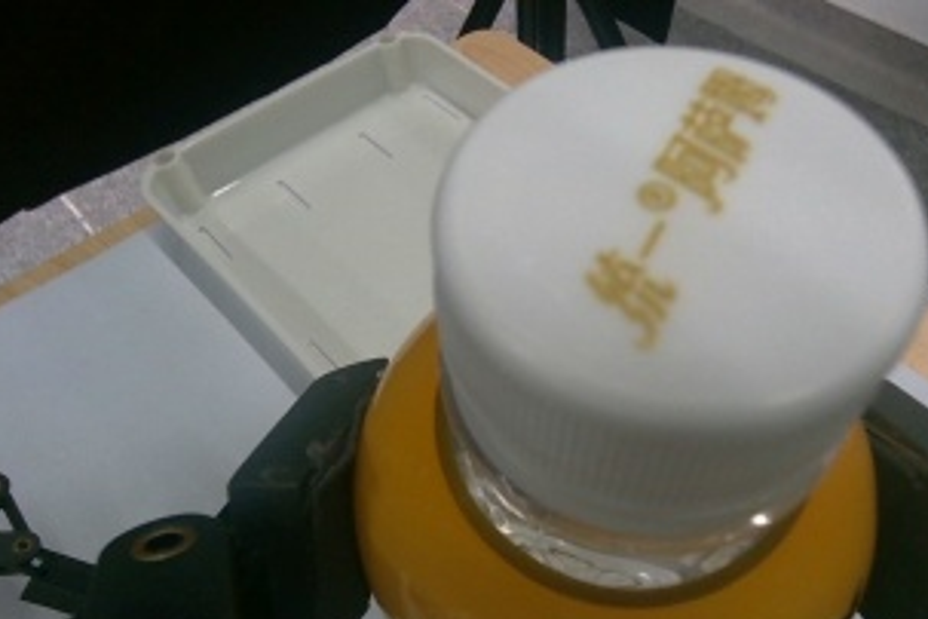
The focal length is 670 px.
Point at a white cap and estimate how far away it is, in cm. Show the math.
Location: (684, 240)
Edge pixels: (436, 292), (923, 292)
Apparent size = 923 − 436 = 487 px
Real size ≈ 3.5 cm
Distance from the camera = focal length × real size ÷ apparent size = 670 × 3.5 ÷ 487 = 4.8 cm
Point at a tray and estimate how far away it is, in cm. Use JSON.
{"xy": [292, 191], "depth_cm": 41.4}
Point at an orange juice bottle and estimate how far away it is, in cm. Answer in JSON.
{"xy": [617, 436], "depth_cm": 4.5}
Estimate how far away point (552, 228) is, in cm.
4.8
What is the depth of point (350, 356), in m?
0.35
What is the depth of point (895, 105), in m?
1.43
